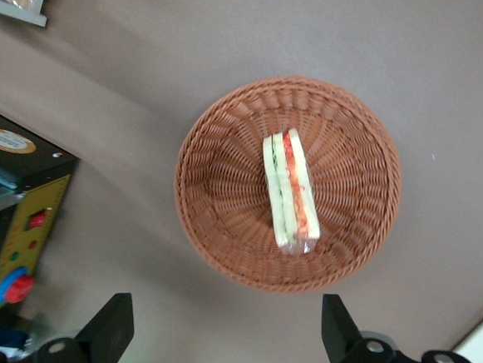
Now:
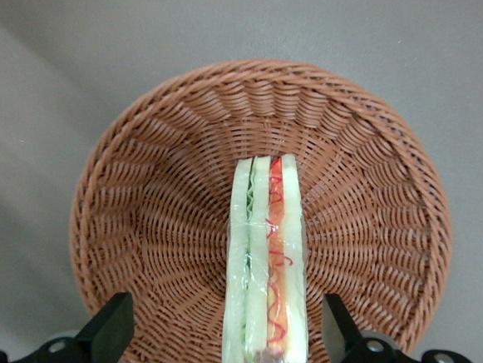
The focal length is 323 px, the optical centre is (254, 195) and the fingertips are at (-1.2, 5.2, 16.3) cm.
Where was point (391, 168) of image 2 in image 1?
[355, 125]
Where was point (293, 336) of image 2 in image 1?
[311, 223]
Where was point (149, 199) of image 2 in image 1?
[213, 173]
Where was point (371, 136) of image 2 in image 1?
[339, 108]
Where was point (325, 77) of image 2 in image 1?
[304, 81]
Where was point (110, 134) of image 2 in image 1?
[189, 138]
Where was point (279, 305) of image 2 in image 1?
[301, 210]
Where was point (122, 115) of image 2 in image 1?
[194, 126]
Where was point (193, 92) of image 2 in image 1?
[231, 105]
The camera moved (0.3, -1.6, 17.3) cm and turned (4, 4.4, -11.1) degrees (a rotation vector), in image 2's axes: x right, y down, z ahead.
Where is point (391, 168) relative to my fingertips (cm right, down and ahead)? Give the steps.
In image 1: (355, 125)
Lens distortion: small
Corrected for the turn = (355, 125) rotated by (-4, -4.4, 11.1) degrees = (337, 167)
Disparity in x = 337 − 391 = -54 px
Pixels from centre = 337 − 254 = 83 px
Depth = (focal length × move right − pixels from centre × move ahead) ÷ disparity = (323 × 0.3 − 83 × 17.3) ÷ (-54) = (96.9 − 1435.9) ÷ (-54) = -1339 ÷ (-54) = 24.8 cm
Right of the camera = (x − centre x) × depth ÷ focal length = (391 − 254) × 24.8 ÷ 323 = 10.5 cm
Down from the camera = (y − centre y) × depth ÷ focal length = (168 − 195) × 24.8 ÷ 323 = -2.1 cm
Offset = (right, down, depth) − fingertips = (10.5, -2.1, 24.8) − (-1.2, 5.2, 16.3) = (11.7, -7.3, 8.5) cm
Is that point where the fingertips would close? no
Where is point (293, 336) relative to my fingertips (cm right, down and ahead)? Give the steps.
In image 1: (311, 223)
Lens distortion: small
Corrected for the turn = (311, 223) rotated by (-4, -4.4, 11.1) degrees = (278, 253)
Disparity in y = 253 − 336 = -83 px
Pixels from centre = 253 − 195 = 58 px
Depth = (focal length × move down − pixels from centre × move ahead) ÷ disparity = (323 × (-1.6) − 58 × 17.3) ÷ (-83) = (-516.8 − 1003.4) ÷ (-83) = -1520.2 ÷ (-83) = 18.3 cm
Right of the camera = (x − centre x) × depth ÷ focal length = (293 − 254) × 18.3 ÷ 323 = 2.2 cm
Down from the camera = (y − centre y) × depth ÷ focal length = (336 − 195) × 18.3 ÷ 323 = 8.0 cm
Offset = (right, down, depth) − fingertips = (2.2, 8.0, 18.3) − (-1.2, 5.2, 16.3) = (3.4, 2.8, 2.0) cm
Is that point where the fingertips would close? no
